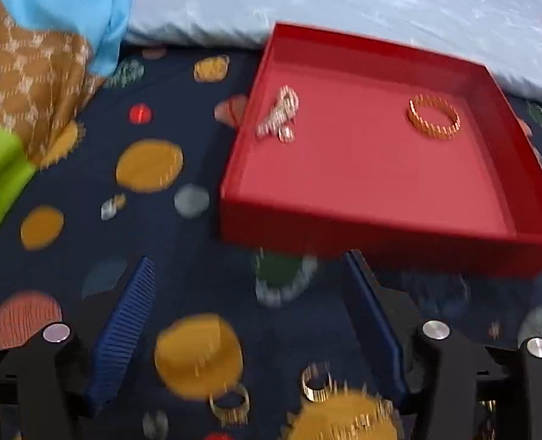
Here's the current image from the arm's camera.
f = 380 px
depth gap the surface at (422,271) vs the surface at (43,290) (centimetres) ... 3.2
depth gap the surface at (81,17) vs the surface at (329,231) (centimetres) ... 8.1
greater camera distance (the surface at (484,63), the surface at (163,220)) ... surface at (484,63)
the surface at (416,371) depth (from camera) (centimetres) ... 7.2
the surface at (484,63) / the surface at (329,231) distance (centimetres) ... 33.6
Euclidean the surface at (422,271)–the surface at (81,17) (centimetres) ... 37.2
